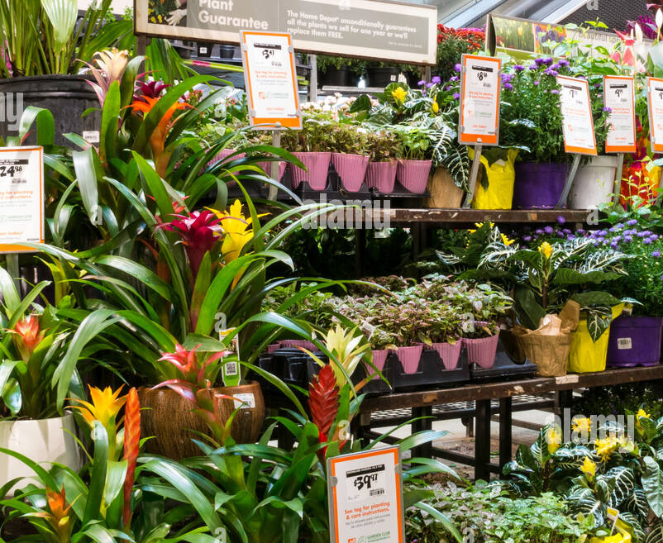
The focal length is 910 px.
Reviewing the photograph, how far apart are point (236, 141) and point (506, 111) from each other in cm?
99

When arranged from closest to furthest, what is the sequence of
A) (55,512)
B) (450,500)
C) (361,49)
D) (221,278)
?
(55,512), (221,278), (450,500), (361,49)

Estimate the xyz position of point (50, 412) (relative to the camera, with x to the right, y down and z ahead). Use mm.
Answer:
(-582, 291, 1900)

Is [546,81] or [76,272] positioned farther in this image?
[546,81]

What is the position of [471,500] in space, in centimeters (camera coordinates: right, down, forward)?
(37, 61, 244)

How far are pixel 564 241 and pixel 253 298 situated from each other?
1223mm

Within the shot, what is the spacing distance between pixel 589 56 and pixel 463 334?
1372 millimetres

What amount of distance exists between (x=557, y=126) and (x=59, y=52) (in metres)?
1.51

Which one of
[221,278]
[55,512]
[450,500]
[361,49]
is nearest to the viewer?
[55,512]

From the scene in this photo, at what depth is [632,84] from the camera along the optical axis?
3042mm

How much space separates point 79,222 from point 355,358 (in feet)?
2.50

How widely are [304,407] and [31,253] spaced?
0.76m

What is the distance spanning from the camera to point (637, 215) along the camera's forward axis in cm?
313

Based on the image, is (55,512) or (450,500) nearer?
(55,512)

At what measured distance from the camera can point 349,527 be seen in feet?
5.74

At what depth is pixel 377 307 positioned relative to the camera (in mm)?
2465

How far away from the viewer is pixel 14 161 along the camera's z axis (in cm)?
197

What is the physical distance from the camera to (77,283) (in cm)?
218

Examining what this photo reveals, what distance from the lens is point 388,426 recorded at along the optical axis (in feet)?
15.3

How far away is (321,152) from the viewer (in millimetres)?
2520

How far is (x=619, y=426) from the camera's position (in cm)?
287

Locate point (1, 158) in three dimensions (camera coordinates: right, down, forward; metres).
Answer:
(-0.71, -0.24, 1.96)

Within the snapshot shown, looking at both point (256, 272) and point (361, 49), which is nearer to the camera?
point (256, 272)
